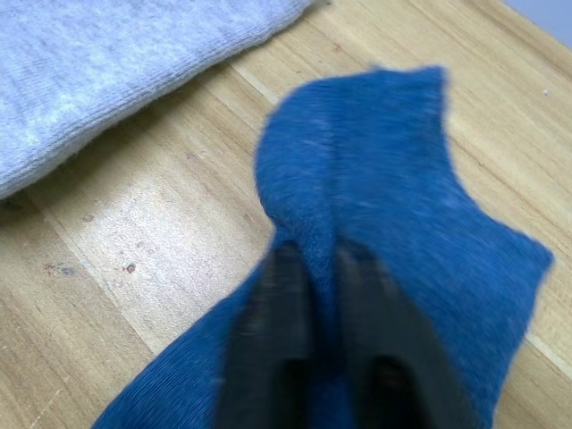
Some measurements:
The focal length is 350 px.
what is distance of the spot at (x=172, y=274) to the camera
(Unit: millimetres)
111 mm

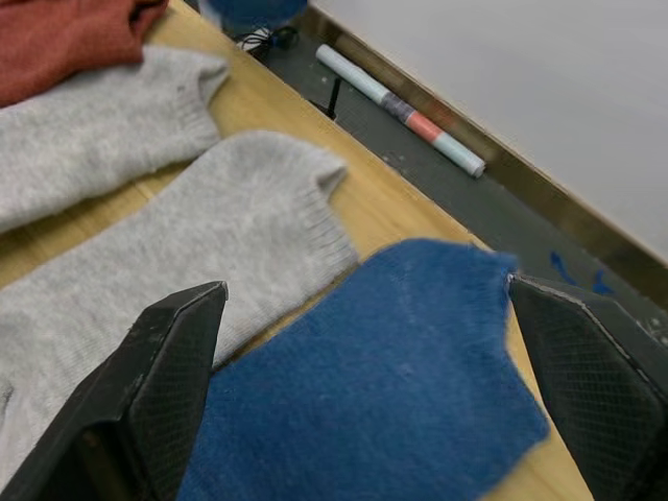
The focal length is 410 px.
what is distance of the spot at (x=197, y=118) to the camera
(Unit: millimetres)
212 mm

